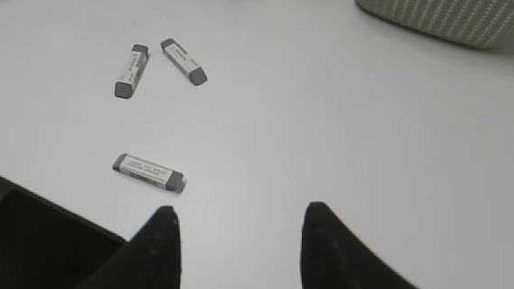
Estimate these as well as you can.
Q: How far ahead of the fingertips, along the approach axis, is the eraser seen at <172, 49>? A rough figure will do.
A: about 34cm
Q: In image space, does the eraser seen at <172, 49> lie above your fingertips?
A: yes
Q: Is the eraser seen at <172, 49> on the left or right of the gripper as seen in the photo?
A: left
